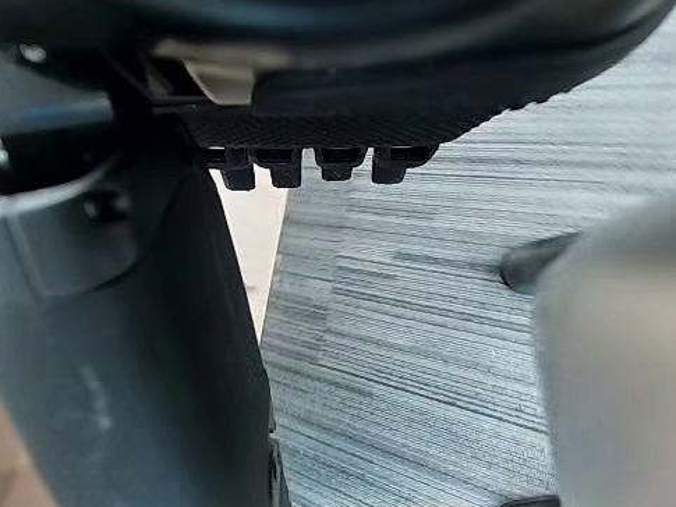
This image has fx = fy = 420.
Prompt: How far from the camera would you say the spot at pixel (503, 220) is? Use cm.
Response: Approx. 58.6 cm.

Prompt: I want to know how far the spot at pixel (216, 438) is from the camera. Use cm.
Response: Approx. 6.2 cm.

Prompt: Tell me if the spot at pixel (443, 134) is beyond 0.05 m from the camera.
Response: Yes.

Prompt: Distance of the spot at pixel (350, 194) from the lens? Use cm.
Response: Approx. 69.4 cm.

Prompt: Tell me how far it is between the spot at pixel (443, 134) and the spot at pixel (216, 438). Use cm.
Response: Approx. 6.6 cm.

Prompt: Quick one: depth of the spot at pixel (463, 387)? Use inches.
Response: Approx. 22.9 in.

